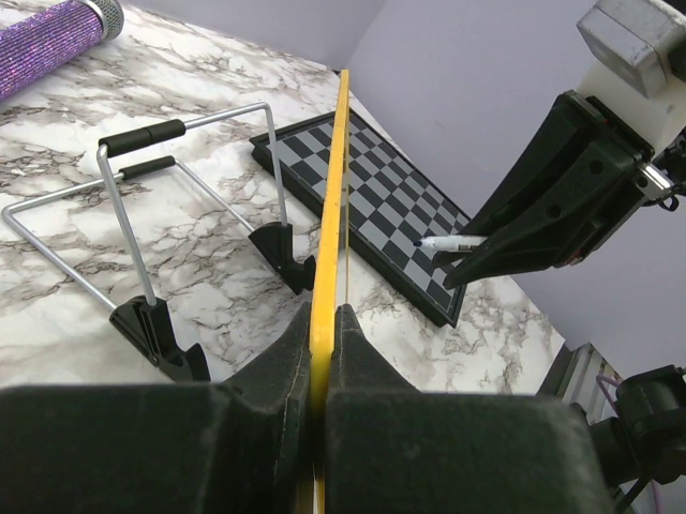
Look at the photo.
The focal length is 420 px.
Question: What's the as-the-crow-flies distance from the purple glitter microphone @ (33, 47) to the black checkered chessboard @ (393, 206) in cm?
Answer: 41

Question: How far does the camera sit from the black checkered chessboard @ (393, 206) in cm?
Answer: 58

